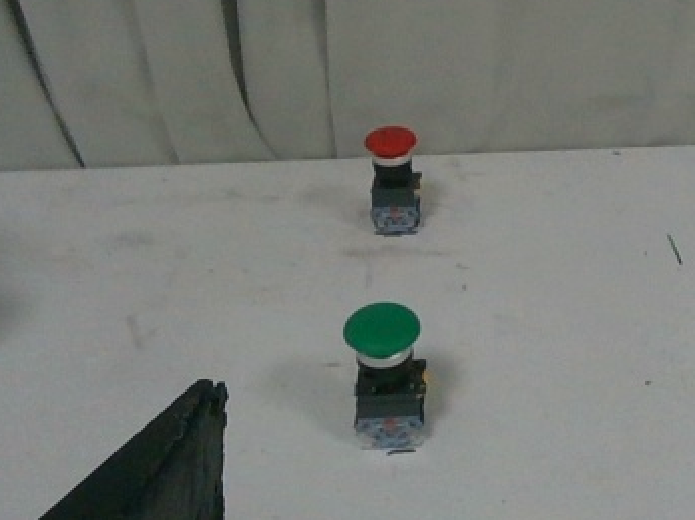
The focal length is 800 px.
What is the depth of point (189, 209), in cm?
65.2
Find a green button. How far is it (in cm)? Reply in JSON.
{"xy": [380, 330], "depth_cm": 40.1}
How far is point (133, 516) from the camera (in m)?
0.076
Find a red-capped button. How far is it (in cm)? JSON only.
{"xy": [388, 143], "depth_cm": 58.3}
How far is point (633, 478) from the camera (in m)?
0.411
